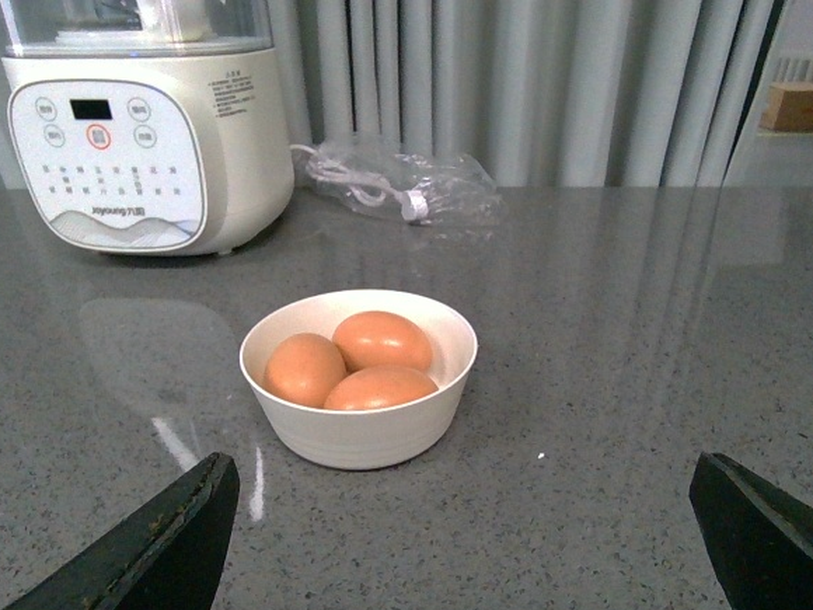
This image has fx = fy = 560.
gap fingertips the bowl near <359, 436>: 0.147 metres.
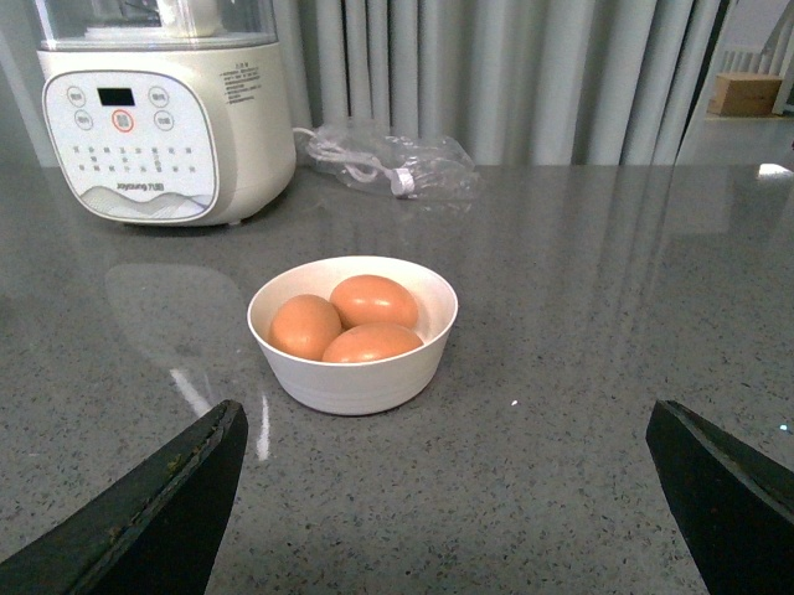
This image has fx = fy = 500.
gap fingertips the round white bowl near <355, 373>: 0.138 metres.
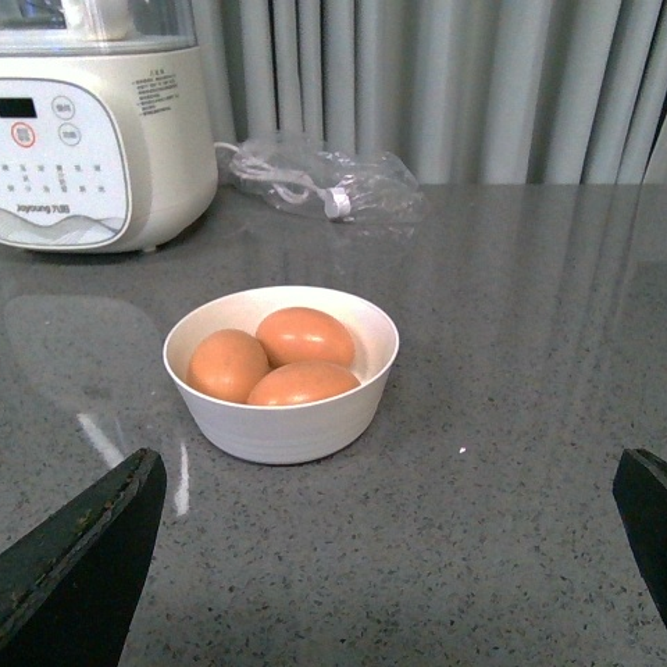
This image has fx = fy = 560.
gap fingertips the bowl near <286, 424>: 0.143 metres.
